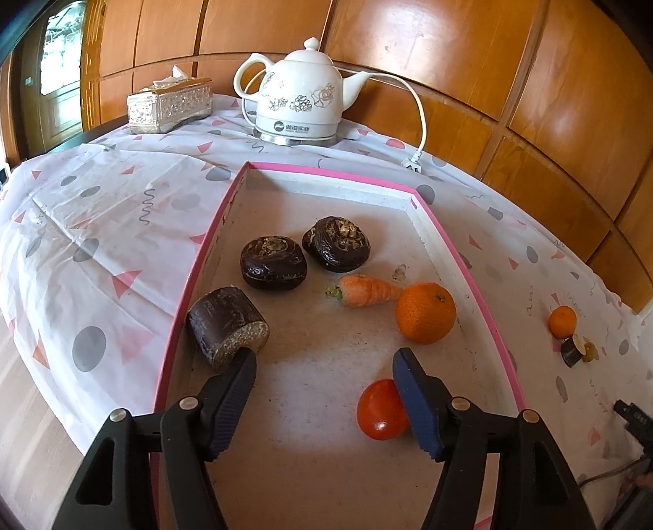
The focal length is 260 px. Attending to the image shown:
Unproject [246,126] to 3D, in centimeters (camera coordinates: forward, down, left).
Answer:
(43.1, -27.1, 15.3)

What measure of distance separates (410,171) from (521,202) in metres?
0.306

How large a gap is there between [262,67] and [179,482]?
2.207 ft

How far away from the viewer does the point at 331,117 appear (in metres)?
0.371

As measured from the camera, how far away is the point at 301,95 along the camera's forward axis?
325mm

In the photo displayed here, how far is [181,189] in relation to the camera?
0.774ft

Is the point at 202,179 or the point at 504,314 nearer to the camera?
the point at 504,314

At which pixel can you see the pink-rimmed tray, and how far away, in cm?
[444, 253], 20.7 cm

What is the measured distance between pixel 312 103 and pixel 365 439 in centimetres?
40.7

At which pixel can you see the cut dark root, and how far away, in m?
(227, 327), 0.101 m

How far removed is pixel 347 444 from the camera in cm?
10.2

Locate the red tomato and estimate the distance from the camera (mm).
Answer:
(380, 411), 98 mm

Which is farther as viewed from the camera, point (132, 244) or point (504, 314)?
point (504, 314)

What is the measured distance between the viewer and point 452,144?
0.422 meters

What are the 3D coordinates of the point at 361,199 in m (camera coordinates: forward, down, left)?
(0.270, -0.071, -0.037)

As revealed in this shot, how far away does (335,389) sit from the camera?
123 millimetres

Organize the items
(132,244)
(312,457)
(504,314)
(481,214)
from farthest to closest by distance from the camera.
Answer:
1. (481,214)
2. (504,314)
3. (132,244)
4. (312,457)

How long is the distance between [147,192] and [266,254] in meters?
0.189

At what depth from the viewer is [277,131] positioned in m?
0.371

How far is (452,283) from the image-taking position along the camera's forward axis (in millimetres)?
191
